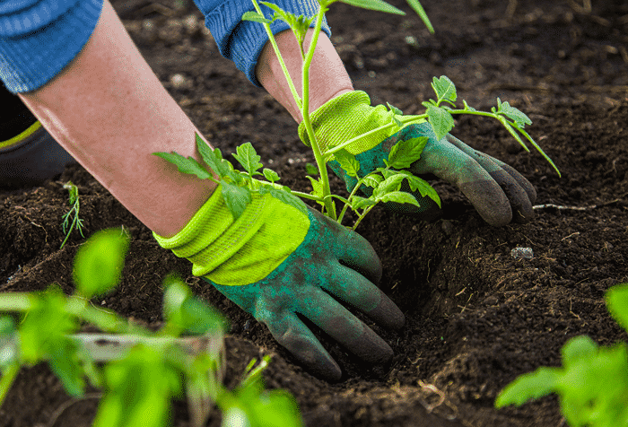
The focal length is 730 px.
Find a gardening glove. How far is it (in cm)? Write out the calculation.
Location: (291, 275)
Edges: (194, 216), (391, 351)
Size in the image = √((391 − 194)² + (351 − 216)²) = 239 px
Real size ≈ 21.1 cm
Depth = focal length × real size / size in the image = 730 × 21.1 / 239 = 64.4 cm
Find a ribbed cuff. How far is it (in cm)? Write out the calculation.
Location: (215, 232)
Edges: (176, 255), (269, 196)
Size in the image = √((269 − 176)² + (255 − 196)²) = 110 px
Real size ≈ 9.6 cm
Depth = focal length × real size / size in the image = 730 × 9.6 / 110 = 63.7 cm
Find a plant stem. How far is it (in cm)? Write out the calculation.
Location: (307, 117)
Edges: (321, 4), (334, 220)
Size in the image = √((334 − 321)² + (220 − 4)²) = 216 px
Real size ≈ 19.4 cm
Depth = focal length × real size / size in the image = 730 × 19.4 / 216 = 65.6 cm
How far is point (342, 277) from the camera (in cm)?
65.3
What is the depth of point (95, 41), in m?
0.57
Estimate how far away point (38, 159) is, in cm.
87.3
